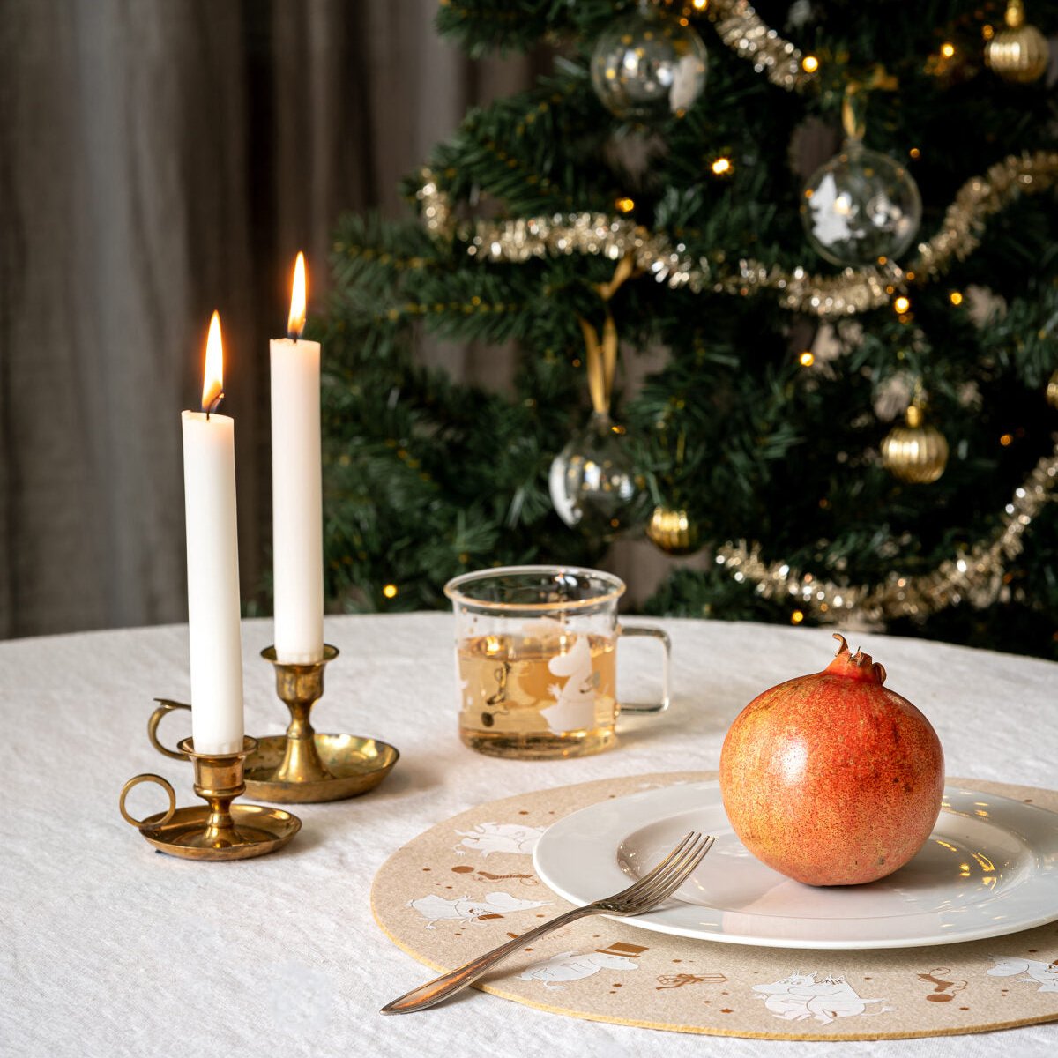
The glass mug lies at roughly 106.4 cm from the camera.
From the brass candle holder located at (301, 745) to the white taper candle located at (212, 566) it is 13.9 cm.
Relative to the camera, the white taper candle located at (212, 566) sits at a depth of 93.2 cm.
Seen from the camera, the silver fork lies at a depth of 84.5 cm.
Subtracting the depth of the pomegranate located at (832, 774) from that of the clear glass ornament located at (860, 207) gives 67.6 cm.
